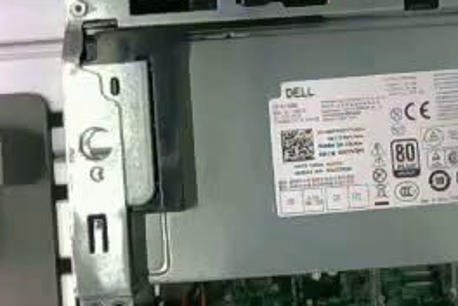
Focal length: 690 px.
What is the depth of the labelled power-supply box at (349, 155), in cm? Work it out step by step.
True size ≈ 7.8 cm
Endpoints: (340, 21), (357, 265)
Size in the image = √((357 − 340)² + (265 − 21)²) = 245 px
Distance from the camera = focal length × true size / size in the image = 690 × 7.8 / 245 = 22.0 cm
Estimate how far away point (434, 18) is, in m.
0.222
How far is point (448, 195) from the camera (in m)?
0.220
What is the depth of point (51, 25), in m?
0.378
